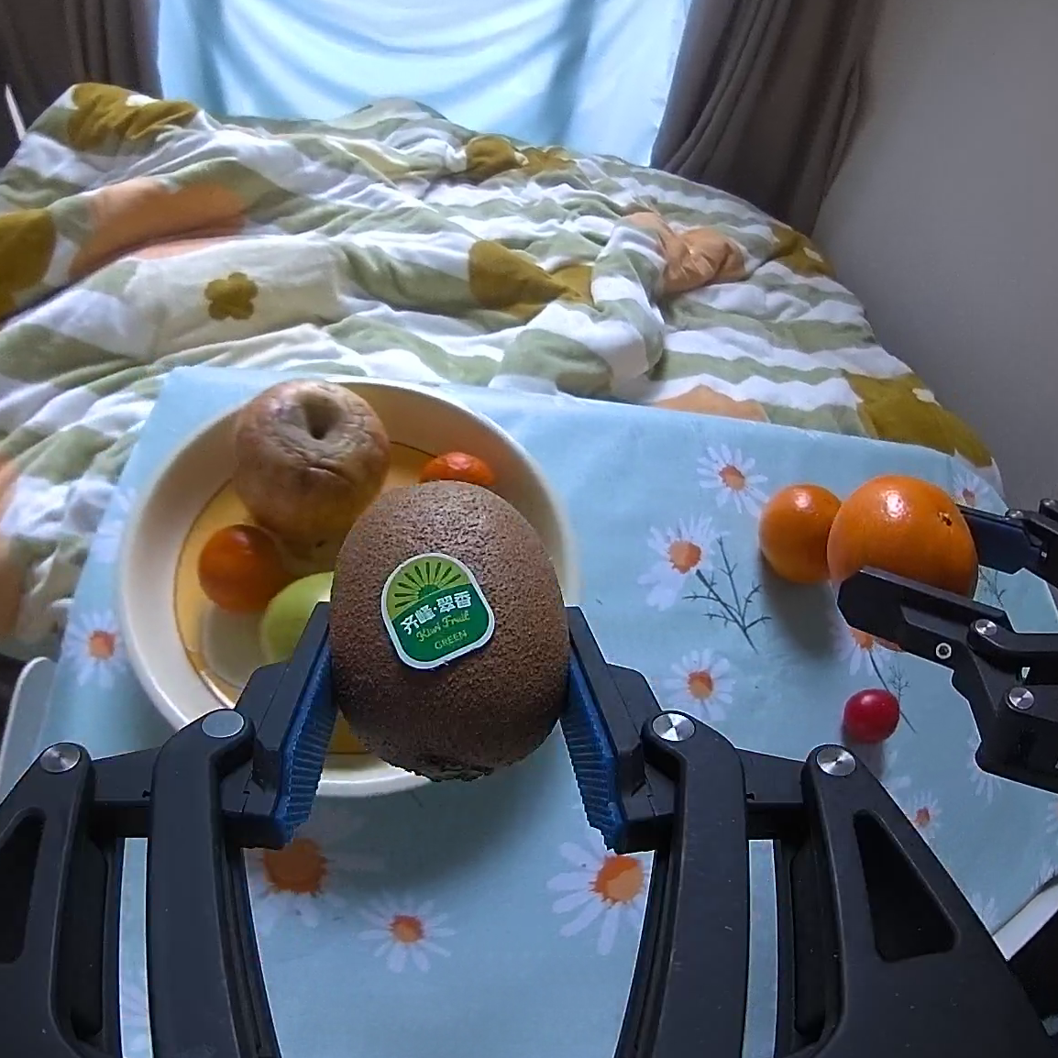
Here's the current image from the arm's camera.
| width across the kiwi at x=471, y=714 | 0.044 m |
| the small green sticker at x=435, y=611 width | 0.018 m |
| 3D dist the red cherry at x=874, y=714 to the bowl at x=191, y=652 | 0.334 m |
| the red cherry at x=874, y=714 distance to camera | 0.210 m |
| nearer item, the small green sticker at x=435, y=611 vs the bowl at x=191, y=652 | the small green sticker |
